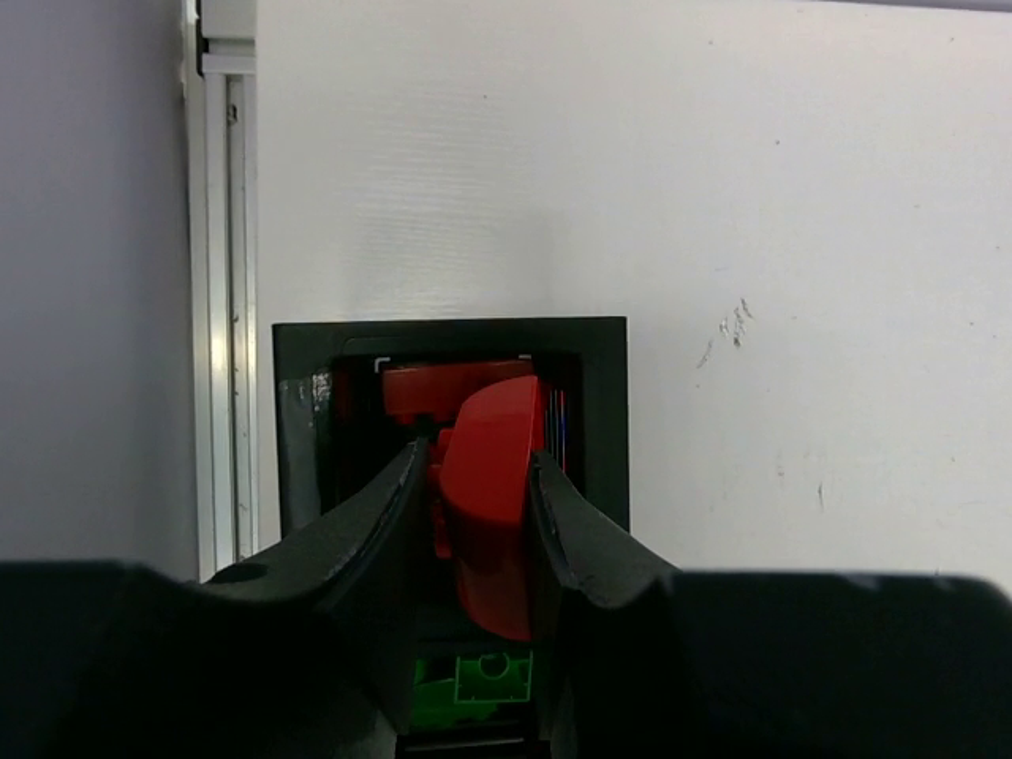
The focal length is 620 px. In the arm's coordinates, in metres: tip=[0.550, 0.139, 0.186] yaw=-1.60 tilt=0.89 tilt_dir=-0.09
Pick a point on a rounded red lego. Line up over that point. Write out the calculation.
Rounded red lego: pixel (490, 475)
Spot straight below the gripper: (479, 456)
Gap right in the picture ≈ 0.002 m
Gap up in the picture ≈ -0.002 m
Picture right, in the arm's axes = (cos(yaw), sin(yaw)) = (cos(-1.60), sin(-1.60)) = (-0.029, -1.000)
Picture up, in the arm's axes = (-sin(yaw), cos(yaw)) = (1.000, -0.029)
Move = gap right × picture right + gap up × picture up = 0.002 × (-0.029, -1.000) + (-0.002) × (1.000, -0.029) = (-0.002, -0.002) m
New position = tip + move = (0.550, 0.139) + (-0.002, -0.002) = (0.548, 0.137) m
Distance to move = √((-0.002)² + (-0.002)²) = 0.003 m
Lined up to begin with (within 0.02 m)? 0.003 < 0.02, so yes
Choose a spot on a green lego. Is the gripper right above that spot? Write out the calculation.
Green lego: pixel (490, 679)
Spot straight below the gripper: (479, 456)
Gap right in the picture ≈ 0.010 m
Gap up in the picture ≈ -0.104 m
Picture right, in the arm's axes = (cos(yaw), sin(yaw)) = (cos(-1.60), sin(-1.60)) = (-0.029, -1.000)
Picture up, in the arm's axes = (-sin(yaw), cos(yaw)) = (1.000, -0.029)
Move = gap right × picture right + gap up × picture up = 0.010 × (-0.029, -1.000) + (-0.104) × (1.000, -0.029) = (-0.104, -0.007) m
New position = tip + move = (0.550, 0.139) + (-0.104, -0.007) = (0.446, 0.132) m
Distance to move = √((-0.104)² + (-0.007)²) = 0.104 m
Lined up (within 0.02 m)? 0.104 ≥ 0.02, so no
